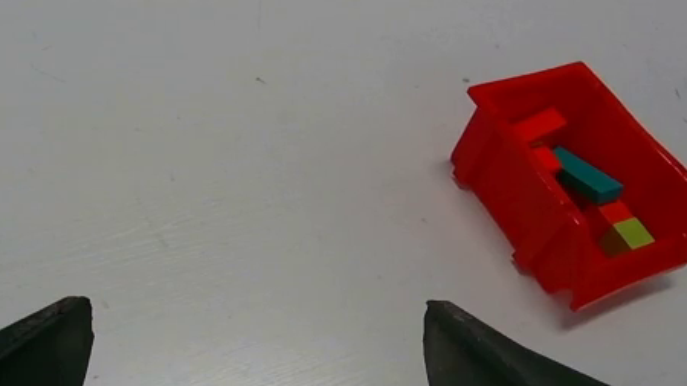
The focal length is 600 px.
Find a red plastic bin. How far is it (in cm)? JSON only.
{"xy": [553, 235], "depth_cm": 42.9}
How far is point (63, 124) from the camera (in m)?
0.498
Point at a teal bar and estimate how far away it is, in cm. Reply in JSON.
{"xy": [577, 174], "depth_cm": 49.4}
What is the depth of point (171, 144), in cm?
50.0
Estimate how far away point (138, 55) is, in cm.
55.3
